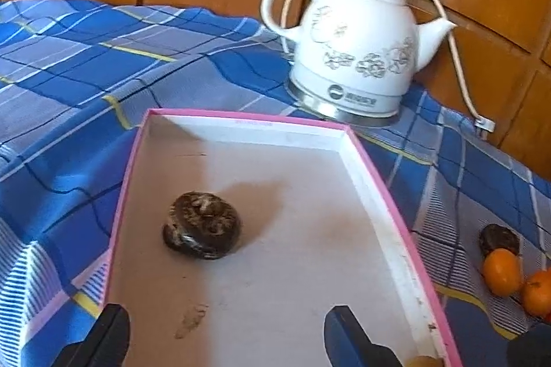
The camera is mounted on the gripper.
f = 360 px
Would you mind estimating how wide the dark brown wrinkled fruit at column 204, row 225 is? 4.6 cm
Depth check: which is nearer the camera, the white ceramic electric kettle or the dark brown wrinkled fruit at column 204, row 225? the dark brown wrinkled fruit
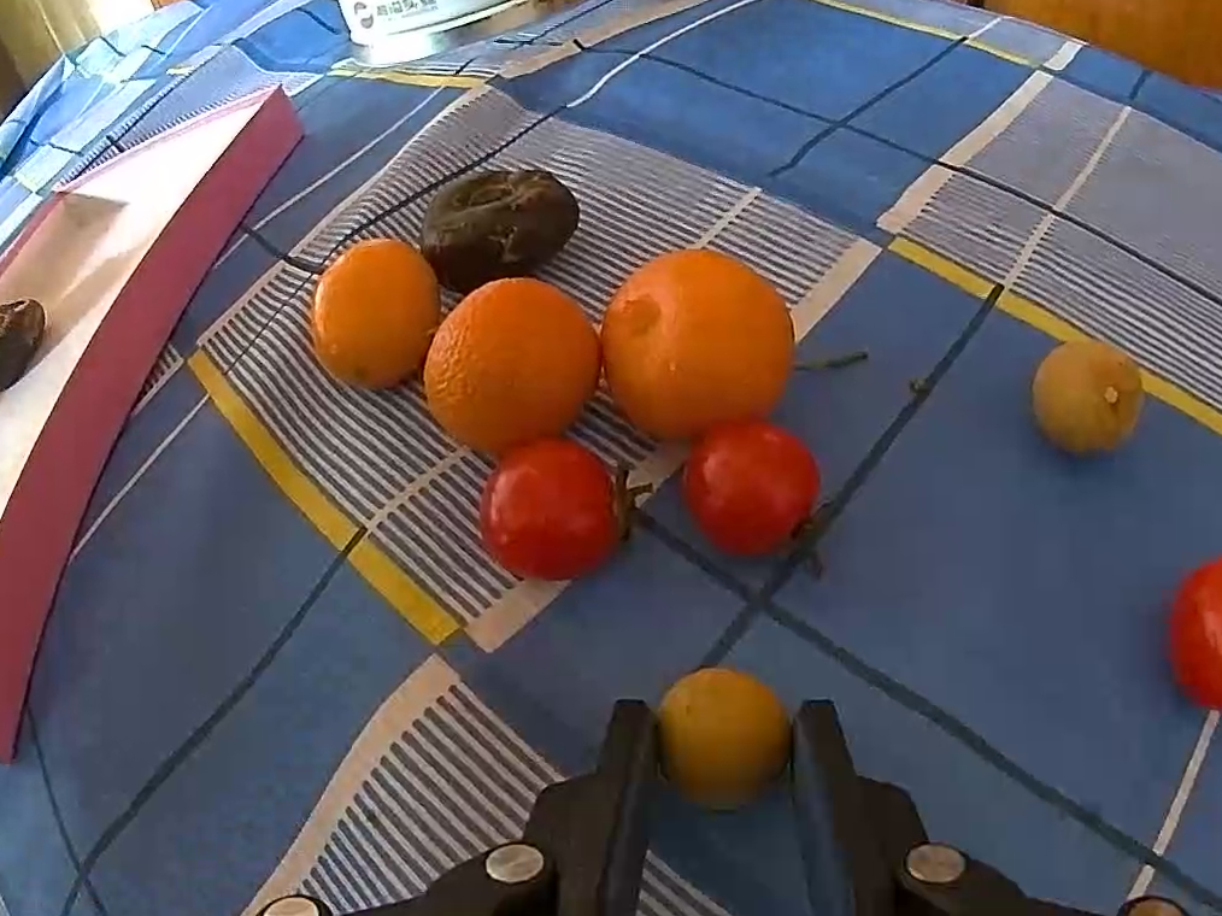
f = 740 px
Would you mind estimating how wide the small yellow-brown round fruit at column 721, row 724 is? 2.1 cm
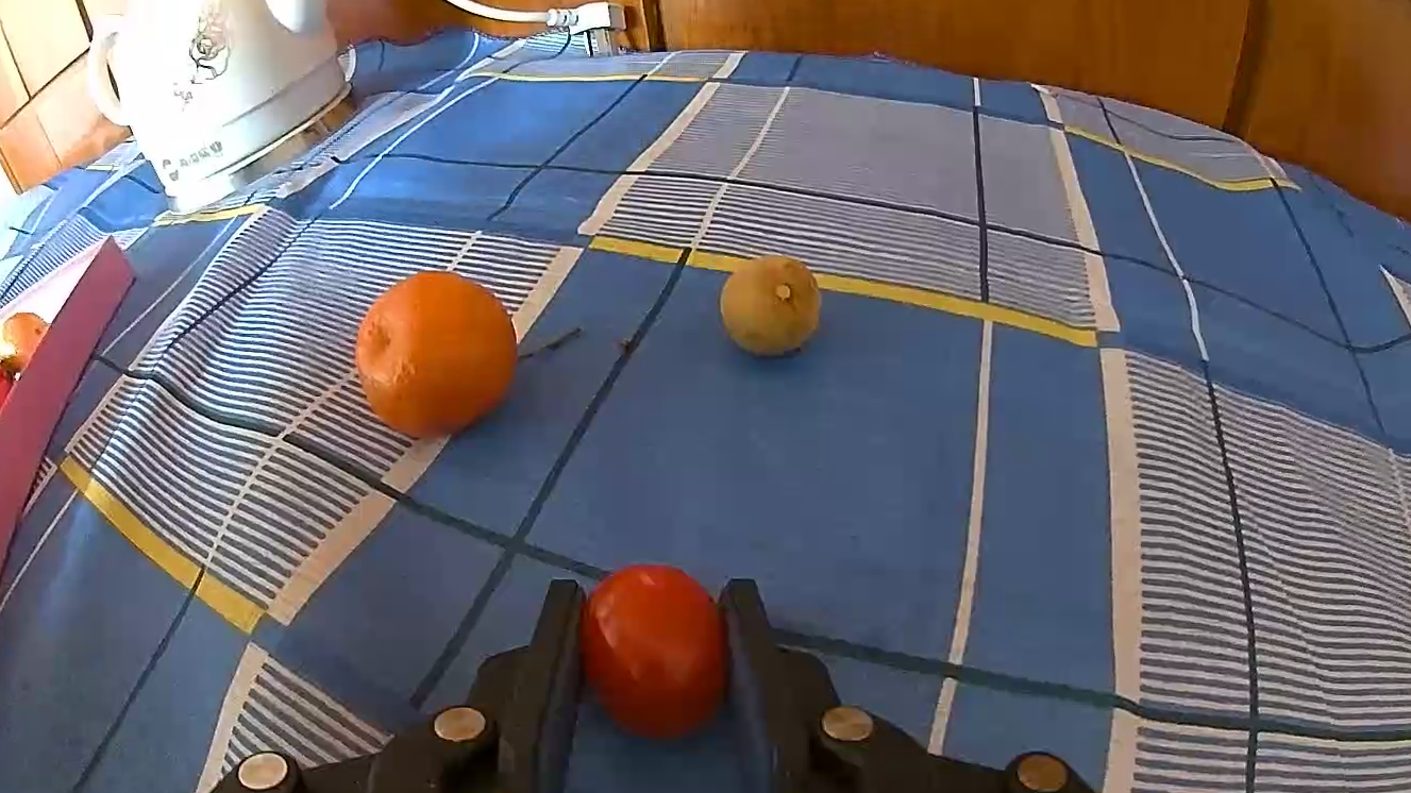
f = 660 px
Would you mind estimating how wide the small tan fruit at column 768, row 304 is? 2.5 cm
